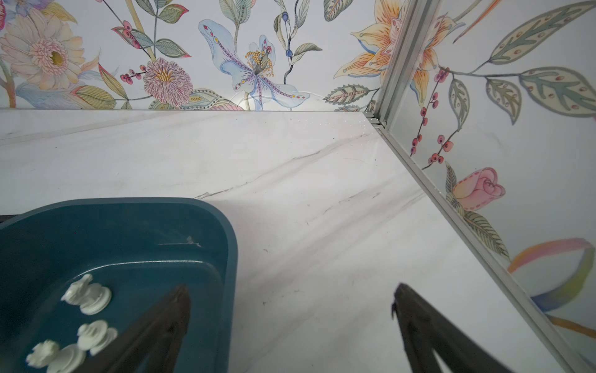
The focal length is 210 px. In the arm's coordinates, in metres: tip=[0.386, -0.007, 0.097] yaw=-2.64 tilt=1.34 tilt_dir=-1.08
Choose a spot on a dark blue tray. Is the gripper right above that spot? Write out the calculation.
Dark blue tray: pixel (145, 226)
Where the gripper would land: (280, 348)
Error right in the picture ≈ -0.112 m
Error up in the picture ≈ 0.065 m
Picture right, in the arm's axes = (cos(yaw), sin(yaw)) = (cos(-2.64), sin(-2.64)) = (-0.877, -0.481)
Picture up, in the arm's axes = (-sin(yaw), cos(yaw)) = (0.481, -0.877)
Move = error right · picture right + error up · picture up = -0.112 · (-0.877, -0.481) + 0.065 · (0.481, -0.877) = (0.129, -0.003) m
Target = tip + move = (0.386, -0.007) + (0.129, -0.003) = (0.515, -0.010) m
Distance to move = √(0.129² + (-0.003)²) = 0.129 m
Lined up (within 0.02 m)? 0.129 ≥ 0.02, so no
